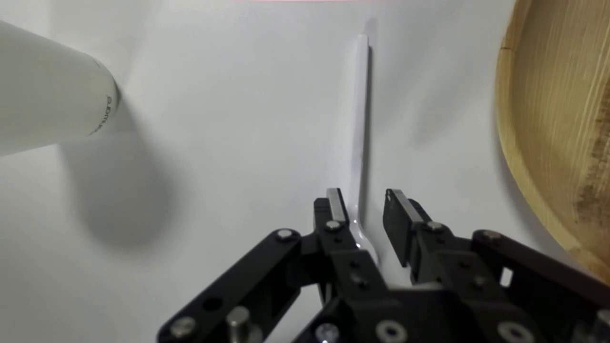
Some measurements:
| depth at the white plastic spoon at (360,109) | 0.192 meters |
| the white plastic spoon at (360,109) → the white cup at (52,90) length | 0.158 meters |
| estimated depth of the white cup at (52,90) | 0.156 meters |
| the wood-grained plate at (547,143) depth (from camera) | 0.177 meters |
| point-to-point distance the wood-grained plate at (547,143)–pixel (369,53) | 0.109 meters |
